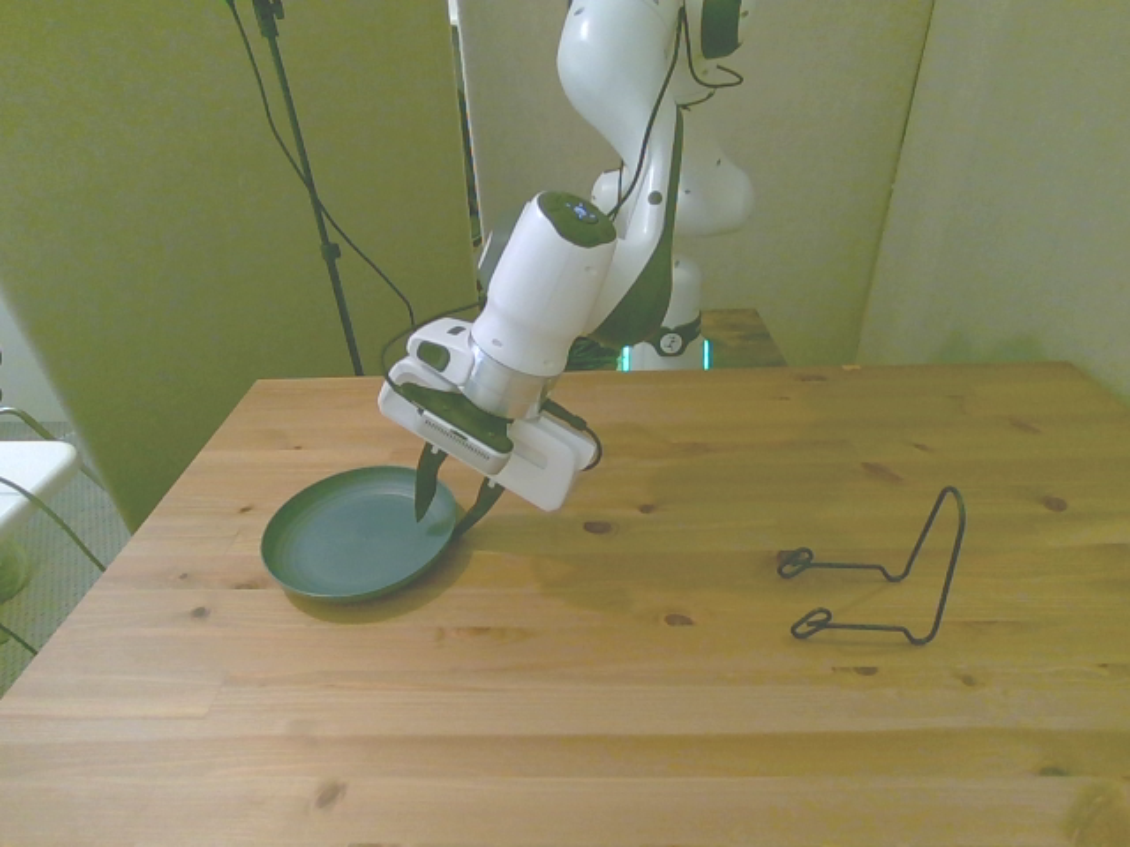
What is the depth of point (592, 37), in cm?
63.5
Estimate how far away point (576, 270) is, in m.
0.516
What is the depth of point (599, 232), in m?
0.523
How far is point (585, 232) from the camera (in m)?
0.515
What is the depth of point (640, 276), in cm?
61.8
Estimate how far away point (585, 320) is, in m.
0.556
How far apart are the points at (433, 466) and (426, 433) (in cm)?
3.9
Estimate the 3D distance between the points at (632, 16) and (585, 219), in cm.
25.1
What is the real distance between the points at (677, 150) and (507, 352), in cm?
28.2
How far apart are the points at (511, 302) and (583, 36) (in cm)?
29.4
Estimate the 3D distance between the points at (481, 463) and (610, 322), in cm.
17.6
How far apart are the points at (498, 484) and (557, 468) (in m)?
0.068
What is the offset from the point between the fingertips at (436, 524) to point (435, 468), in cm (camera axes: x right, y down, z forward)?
0.5, -6.0, -3.6
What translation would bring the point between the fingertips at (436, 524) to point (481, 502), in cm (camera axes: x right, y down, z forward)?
5.1, -2.8, -4.3
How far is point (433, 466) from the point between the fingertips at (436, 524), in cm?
7.5
